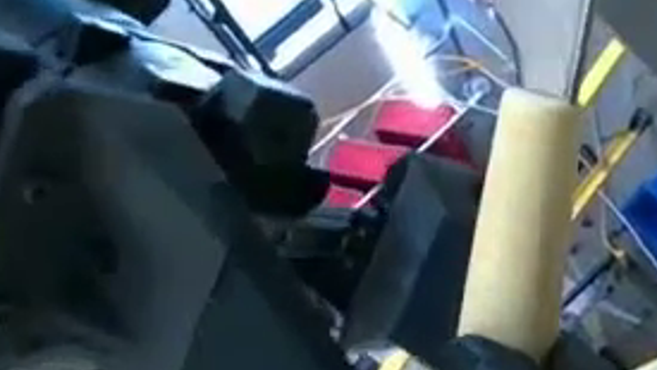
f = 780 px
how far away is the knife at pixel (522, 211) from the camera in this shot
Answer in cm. 9.9 cm
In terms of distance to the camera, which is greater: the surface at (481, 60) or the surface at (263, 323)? the surface at (481, 60)
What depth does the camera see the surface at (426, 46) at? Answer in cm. 378.1 cm
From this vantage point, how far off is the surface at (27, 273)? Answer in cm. 15.3 cm
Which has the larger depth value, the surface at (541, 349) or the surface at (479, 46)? the surface at (479, 46)
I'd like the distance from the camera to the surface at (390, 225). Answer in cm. 21.4 cm
